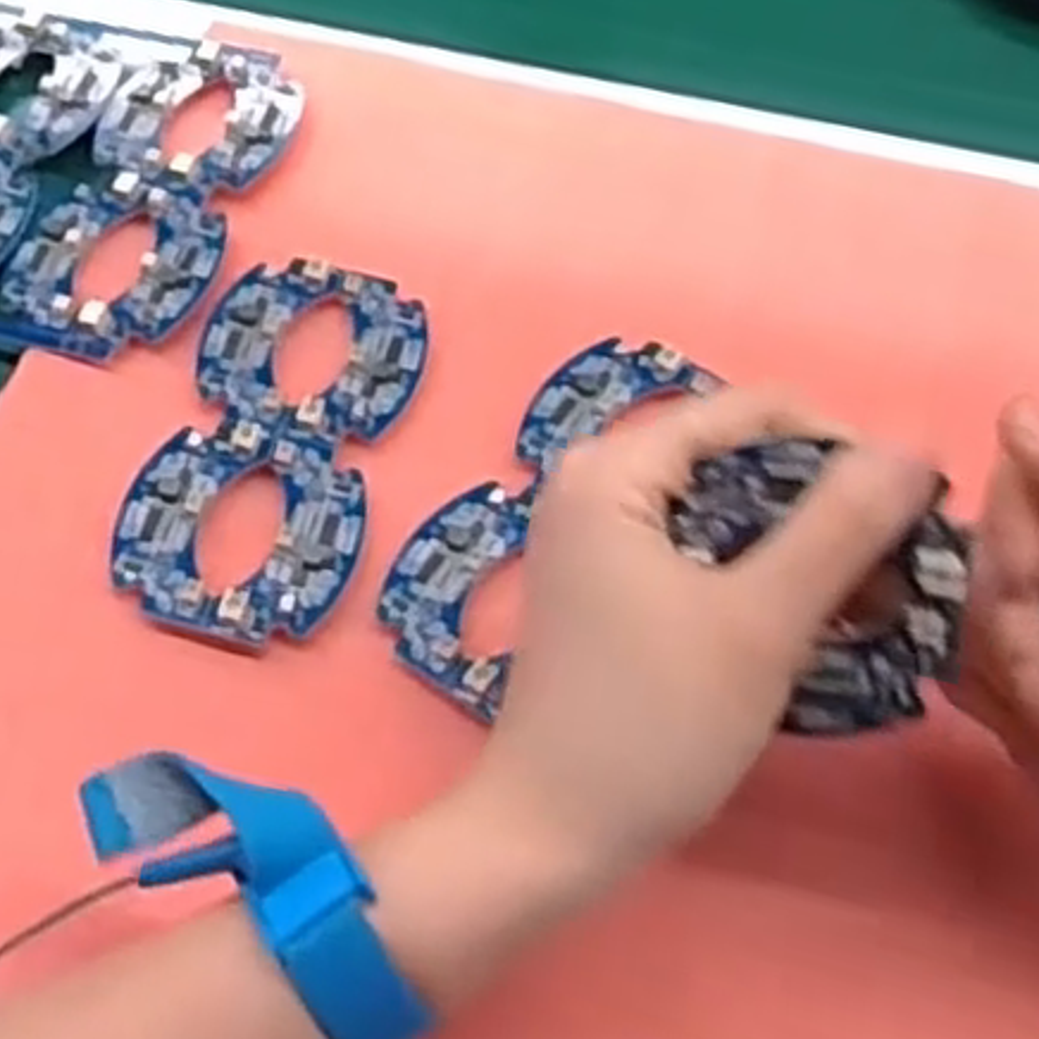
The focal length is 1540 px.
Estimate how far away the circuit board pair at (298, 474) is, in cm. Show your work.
Endpoints: (329, 265), (198, 639)
Physical size ≈ 11.7 cm
Apparent size = √((329 − 198)² + (639 − 265)²) = 396 px
Depth = focal length × physical size / apparent size = 1540 × 11.7 / 396 = 45.5 cm
